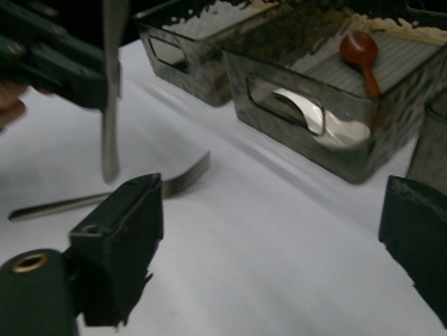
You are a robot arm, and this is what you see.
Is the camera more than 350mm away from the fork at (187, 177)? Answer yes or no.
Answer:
No.
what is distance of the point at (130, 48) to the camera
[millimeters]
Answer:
530mm.
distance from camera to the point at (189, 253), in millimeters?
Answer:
215mm.
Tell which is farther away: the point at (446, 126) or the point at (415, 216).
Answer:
The point at (446, 126).
